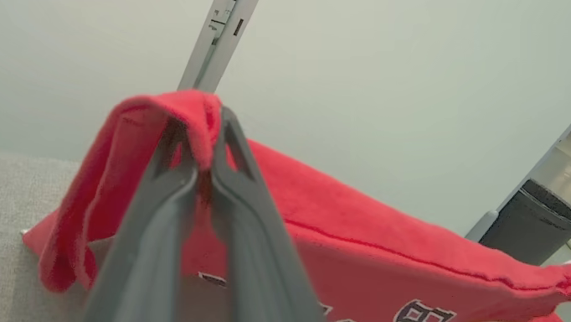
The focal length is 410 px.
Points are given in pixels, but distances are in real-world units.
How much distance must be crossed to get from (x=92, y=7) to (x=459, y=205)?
3.889 ft

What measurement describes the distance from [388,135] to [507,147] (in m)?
0.415

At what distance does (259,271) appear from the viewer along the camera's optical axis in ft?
0.223

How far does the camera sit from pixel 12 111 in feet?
2.162

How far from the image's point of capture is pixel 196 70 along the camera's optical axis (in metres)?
0.774

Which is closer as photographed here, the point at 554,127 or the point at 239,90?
the point at 239,90

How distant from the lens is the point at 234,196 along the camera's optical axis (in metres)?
0.078

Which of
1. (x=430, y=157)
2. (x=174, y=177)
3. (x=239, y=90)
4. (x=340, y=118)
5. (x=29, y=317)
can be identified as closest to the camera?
(x=174, y=177)

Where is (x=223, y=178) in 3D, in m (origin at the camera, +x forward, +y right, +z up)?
(0.081, -0.012, -0.003)

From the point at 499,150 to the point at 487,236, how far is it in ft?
0.997

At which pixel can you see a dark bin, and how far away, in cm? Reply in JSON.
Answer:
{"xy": [532, 223], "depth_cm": 138.0}

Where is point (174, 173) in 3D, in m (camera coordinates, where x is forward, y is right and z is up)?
(0.080, -0.022, -0.003)

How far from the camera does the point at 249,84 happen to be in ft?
2.766

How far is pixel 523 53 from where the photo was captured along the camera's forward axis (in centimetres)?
108.7

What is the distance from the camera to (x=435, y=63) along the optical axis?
1.003m

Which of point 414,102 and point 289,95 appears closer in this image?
point 289,95

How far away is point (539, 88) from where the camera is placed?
3.898 ft

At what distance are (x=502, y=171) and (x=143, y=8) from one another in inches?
44.95
